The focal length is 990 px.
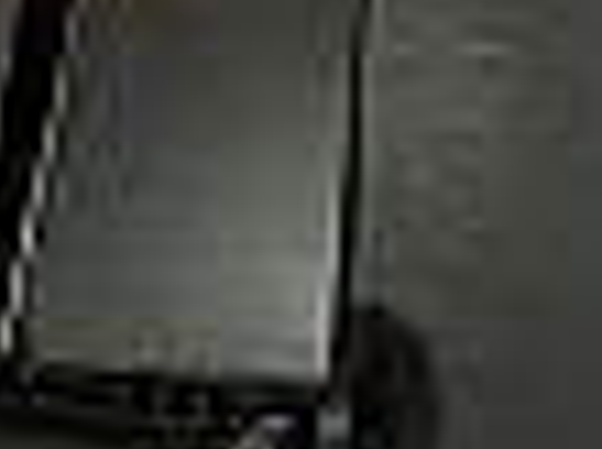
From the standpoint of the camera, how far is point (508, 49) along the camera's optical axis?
43.8 centimetres

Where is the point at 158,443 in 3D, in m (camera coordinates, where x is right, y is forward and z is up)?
(-0.053, 0.373, -0.080)

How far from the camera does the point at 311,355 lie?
0.462 m

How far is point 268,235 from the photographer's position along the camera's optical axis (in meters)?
0.485

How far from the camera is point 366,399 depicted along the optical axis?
0.417 metres

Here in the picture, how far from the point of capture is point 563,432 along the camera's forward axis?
0.406 m

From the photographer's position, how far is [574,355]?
411mm

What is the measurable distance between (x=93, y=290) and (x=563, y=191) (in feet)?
0.769

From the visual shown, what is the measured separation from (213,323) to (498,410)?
0.467 ft

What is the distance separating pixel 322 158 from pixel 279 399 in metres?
0.118

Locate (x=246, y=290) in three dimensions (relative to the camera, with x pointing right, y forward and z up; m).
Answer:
(-0.027, 0.480, -0.031)

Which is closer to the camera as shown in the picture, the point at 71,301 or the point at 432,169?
the point at 432,169

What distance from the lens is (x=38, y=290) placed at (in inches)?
20.01

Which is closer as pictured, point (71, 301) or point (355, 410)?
point (355, 410)

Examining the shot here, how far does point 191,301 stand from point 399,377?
0.390 ft

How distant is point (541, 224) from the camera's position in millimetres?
422

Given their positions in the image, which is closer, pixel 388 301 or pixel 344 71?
pixel 388 301

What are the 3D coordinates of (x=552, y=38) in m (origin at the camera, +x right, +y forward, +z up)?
(0.110, 0.434, 0.082)

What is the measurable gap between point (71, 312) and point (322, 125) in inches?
6.21

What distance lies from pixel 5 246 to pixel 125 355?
86 mm

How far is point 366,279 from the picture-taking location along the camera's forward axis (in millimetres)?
431
